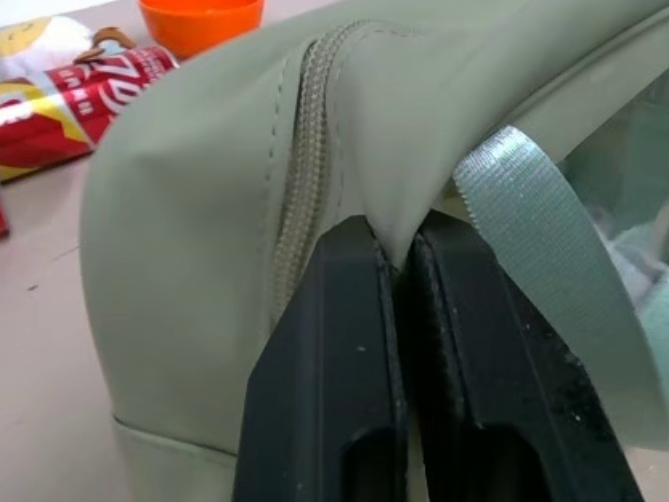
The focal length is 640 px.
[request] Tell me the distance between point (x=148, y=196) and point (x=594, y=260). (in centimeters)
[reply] Around 8.4 centimeters.
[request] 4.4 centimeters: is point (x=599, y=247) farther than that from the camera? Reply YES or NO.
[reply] YES
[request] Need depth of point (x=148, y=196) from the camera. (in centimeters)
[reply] Its depth is about 12.4 centimeters.
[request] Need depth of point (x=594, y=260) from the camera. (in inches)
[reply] Maybe 4.3 inches.
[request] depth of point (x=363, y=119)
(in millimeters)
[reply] Approximately 103 millimeters.
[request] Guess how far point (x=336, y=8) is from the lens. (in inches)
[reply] Somewhere near 5.7 inches.
